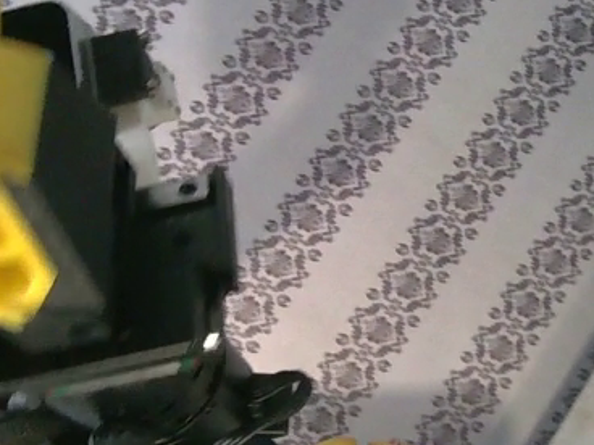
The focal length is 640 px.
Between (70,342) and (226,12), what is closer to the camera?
(70,342)

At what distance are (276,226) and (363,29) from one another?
23.6 centimetres

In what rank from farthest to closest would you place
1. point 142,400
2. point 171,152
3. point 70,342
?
point 171,152 > point 142,400 > point 70,342

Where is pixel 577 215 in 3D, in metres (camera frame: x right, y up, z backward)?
(0.330, 0.009, -0.720)

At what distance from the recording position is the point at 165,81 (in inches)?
9.41

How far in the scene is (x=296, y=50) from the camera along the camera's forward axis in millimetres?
691

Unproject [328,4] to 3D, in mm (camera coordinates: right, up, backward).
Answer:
(35, 237, -694)

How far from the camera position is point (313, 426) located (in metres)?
0.694

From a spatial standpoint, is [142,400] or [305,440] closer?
[142,400]

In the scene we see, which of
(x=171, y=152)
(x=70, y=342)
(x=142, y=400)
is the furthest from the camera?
(x=171, y=152)

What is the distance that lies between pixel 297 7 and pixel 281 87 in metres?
0.089

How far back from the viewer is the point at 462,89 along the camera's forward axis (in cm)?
70.8

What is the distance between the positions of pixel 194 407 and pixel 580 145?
0.641m

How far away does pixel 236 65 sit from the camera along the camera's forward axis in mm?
685

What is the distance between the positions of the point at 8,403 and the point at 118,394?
3.0cm

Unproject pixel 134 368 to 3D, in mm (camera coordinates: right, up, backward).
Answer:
(-39, -36, -158)

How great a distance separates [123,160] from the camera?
18.2 centimetres

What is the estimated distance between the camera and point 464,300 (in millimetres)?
709

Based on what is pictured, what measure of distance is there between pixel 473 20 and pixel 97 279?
2.174 feet

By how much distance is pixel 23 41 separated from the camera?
21.5 centimetres

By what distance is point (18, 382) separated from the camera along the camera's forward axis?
0.159 m

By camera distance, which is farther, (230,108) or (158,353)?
(230,108)
